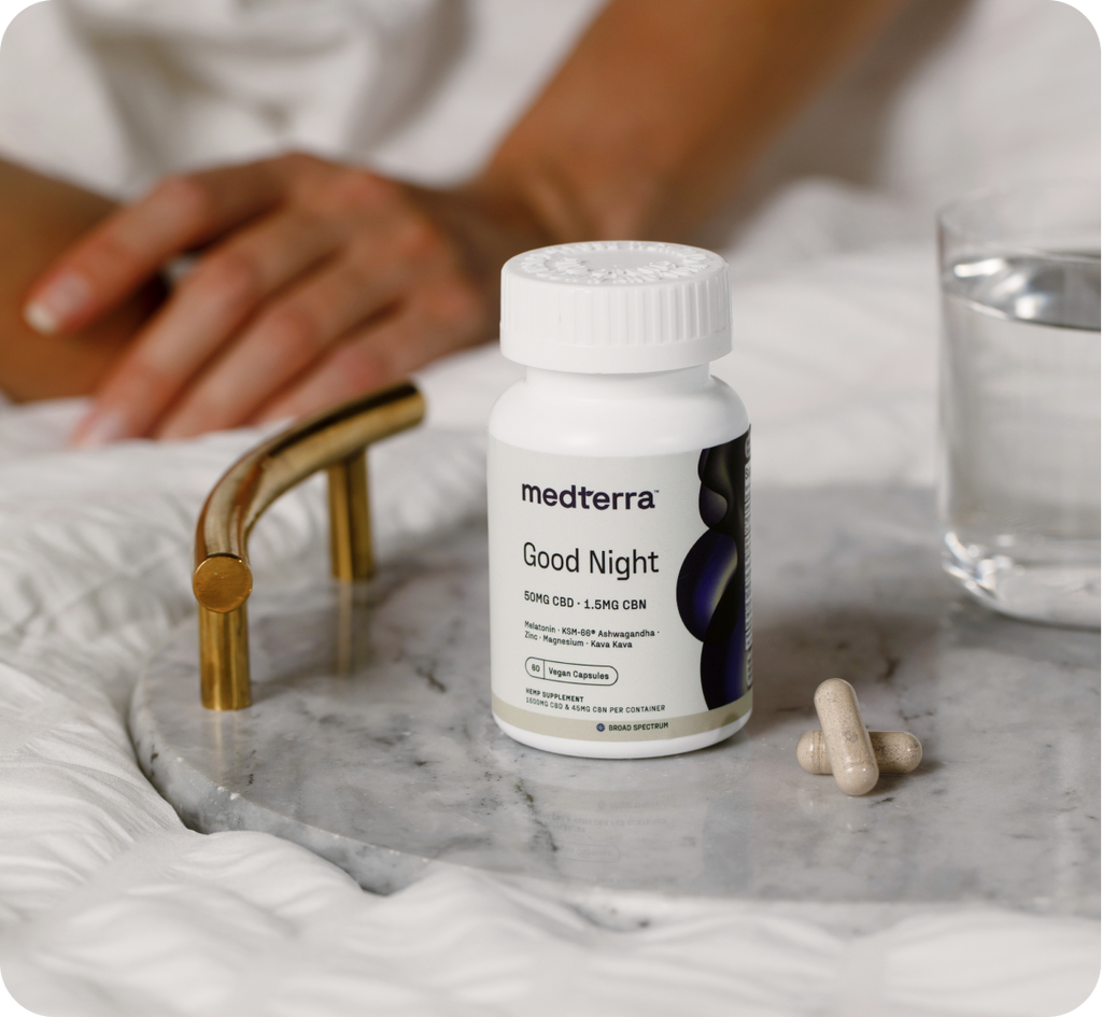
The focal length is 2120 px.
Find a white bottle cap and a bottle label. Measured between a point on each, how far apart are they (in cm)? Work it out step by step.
White bottle cap: at (613, 307), depth ≈ 38.1 cm
Bottle label: at (621, 592), depth ≈ 39.8 cm
Difference across the image ≈ 5.2 cm
Depth difference = 39.8 − 38.1 = 1.7 cm
Distance = √(difference across the image² + depth difference²) = √(5.2² + 1.7²) = 5.5 cm
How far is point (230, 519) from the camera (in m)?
0.439
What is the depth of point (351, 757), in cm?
42.3
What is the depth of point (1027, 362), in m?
0.463
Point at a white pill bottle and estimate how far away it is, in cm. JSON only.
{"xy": [621, 506], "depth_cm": 39.4}
